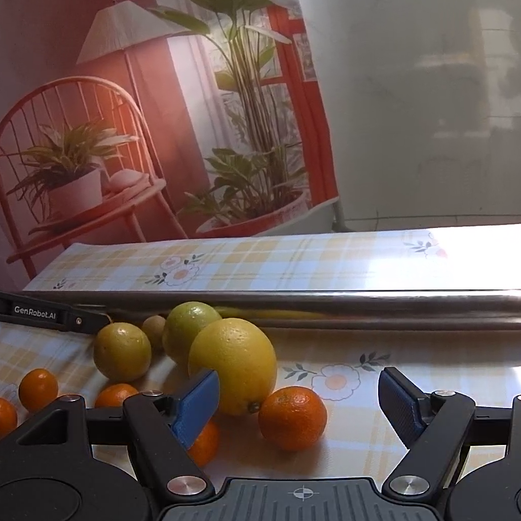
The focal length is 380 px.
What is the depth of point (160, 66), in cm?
74.9
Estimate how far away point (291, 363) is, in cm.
25.5
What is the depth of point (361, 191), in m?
1.331
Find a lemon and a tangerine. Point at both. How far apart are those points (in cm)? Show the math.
Lemon: at (234, 365), depth ~ 20.3 cm
Tangerine: at (292, 417), depth ~ 18.7 cm
Offset in the image plane ~ 4.0 cm
Depth offset = 20.3 - 18.7 = 1.6 cm
Distance = sqrt(offset in the image plane**2 + depth offset**2) = sqrt(4.0**2 + 1.6**2) = 4.3 cm
